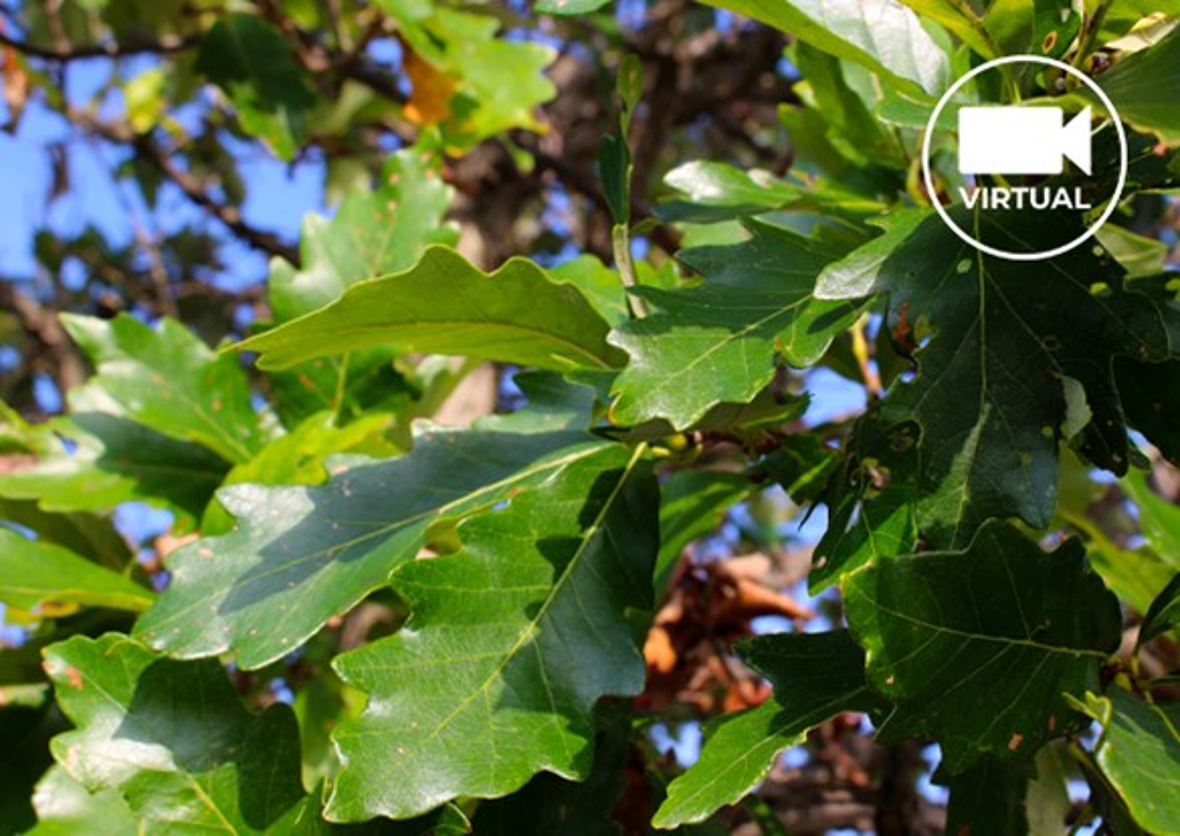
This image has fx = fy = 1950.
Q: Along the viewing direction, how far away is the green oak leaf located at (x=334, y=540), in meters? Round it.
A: 0.54m
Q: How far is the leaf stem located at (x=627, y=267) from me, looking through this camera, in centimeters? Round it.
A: 53cm
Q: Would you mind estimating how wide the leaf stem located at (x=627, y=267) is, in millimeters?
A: 4mm
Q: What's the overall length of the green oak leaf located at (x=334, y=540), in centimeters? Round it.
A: 14cm
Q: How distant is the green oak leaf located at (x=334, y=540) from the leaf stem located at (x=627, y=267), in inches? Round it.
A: 4in
